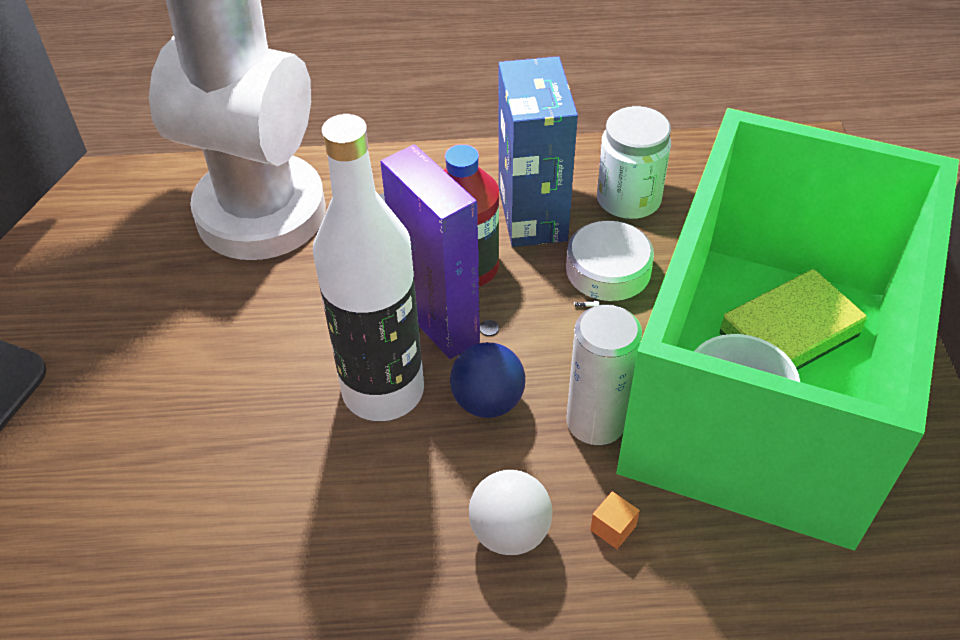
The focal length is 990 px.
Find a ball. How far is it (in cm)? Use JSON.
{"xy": [510, 512], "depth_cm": 75.7}
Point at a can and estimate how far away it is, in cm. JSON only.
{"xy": [609, 260], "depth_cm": 96.3}
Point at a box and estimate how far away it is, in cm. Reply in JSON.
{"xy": [536, 150], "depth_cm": 92.9}
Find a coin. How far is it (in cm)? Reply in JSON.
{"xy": [489, 328], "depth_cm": 95.3}
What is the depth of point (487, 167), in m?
1.106
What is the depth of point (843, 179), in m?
0.891
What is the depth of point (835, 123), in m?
1.147
